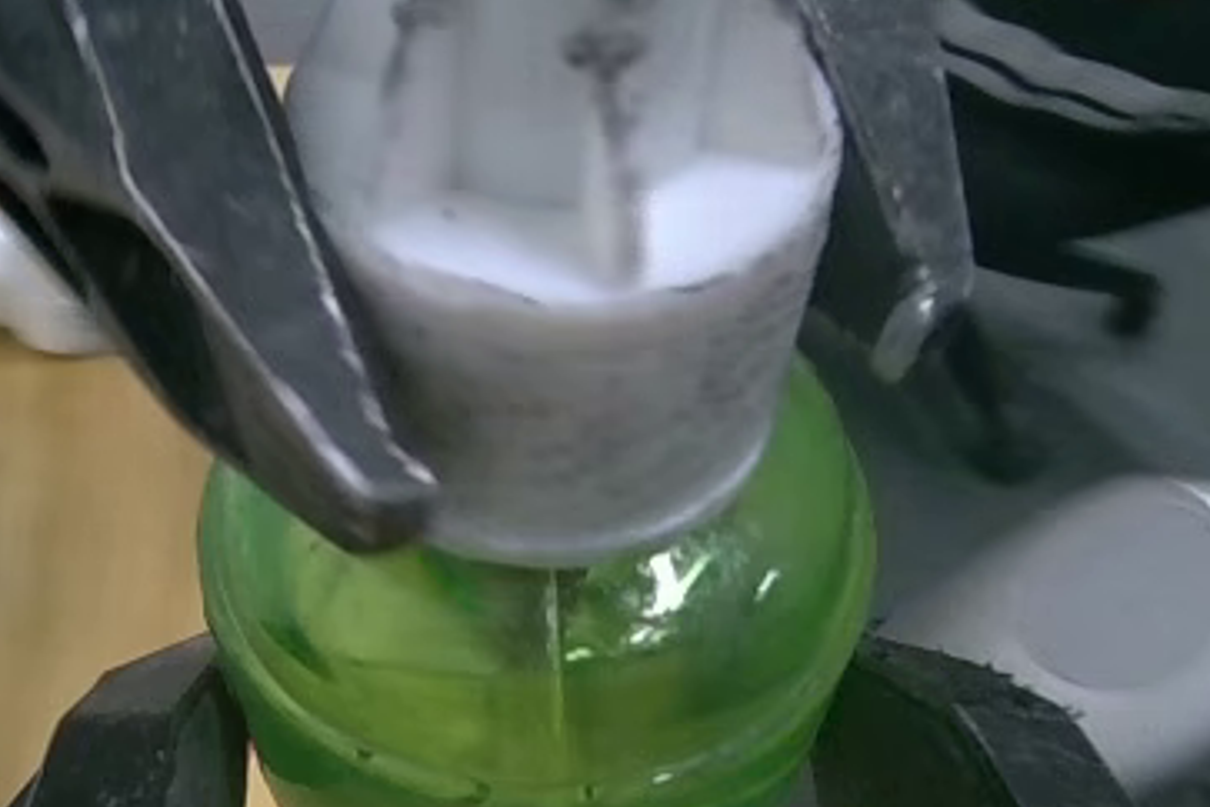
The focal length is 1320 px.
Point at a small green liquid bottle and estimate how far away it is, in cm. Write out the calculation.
Location: (525, 755)
Edge pixels: (256, 731), (862, 618)
Span in pixels = sqrt((862 - 256)^2 + (731 - 618)^2) = 616 px
Real span ≈ 3.7 cm
Distance = focal length * real span / span in pixels = 1320 * 3.7 / 616 = 7.9 cm
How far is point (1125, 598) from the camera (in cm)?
34.6
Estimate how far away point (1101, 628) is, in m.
0.348
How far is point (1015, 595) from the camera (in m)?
0.373
